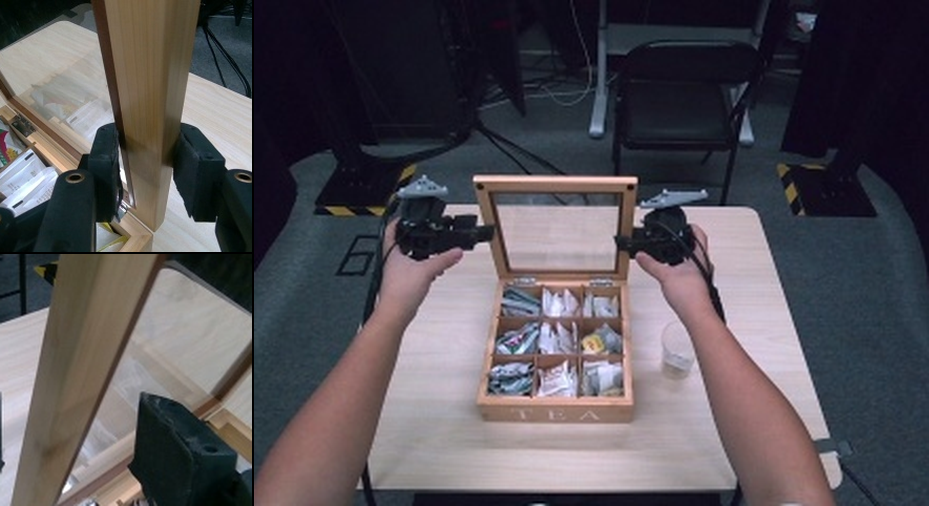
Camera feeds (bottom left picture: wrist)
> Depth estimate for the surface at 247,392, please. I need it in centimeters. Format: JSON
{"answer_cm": 49.7}
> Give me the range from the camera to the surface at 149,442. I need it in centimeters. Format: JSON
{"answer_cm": 9.3}
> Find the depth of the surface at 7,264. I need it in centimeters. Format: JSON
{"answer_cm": 171.5}
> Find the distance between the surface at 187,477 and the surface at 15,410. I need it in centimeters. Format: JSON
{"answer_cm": 31.2}
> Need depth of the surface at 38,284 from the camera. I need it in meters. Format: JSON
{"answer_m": 1.681}
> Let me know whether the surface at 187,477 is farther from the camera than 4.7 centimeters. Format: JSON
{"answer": true}
